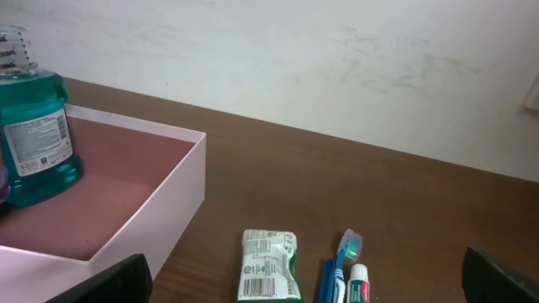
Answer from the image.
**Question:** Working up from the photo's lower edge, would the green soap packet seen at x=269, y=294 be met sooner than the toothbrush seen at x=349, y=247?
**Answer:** yes

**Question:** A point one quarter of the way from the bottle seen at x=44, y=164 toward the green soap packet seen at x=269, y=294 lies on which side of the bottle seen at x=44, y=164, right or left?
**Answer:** right

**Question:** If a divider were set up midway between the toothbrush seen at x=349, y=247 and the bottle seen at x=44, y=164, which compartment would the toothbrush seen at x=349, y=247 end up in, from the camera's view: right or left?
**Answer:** right

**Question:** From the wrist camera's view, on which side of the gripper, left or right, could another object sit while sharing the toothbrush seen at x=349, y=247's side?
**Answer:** right

